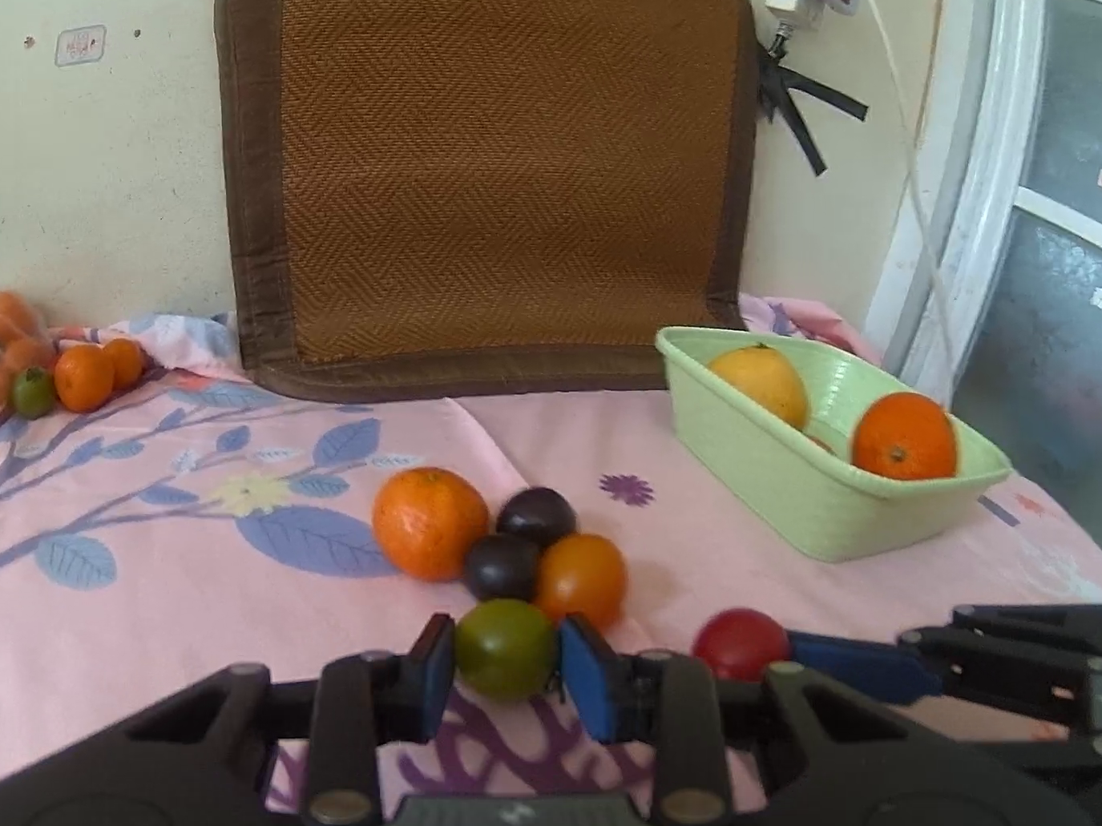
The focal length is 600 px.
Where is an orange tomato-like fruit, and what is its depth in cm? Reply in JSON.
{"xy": [579, 579], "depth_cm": 17.5}
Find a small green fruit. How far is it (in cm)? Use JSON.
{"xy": [503, 648], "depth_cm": 14.4}
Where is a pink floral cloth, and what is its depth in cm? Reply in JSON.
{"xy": [100, 659], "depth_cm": 14.2}
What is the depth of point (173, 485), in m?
0.22
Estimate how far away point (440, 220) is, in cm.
35.3
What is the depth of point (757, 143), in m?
0.41
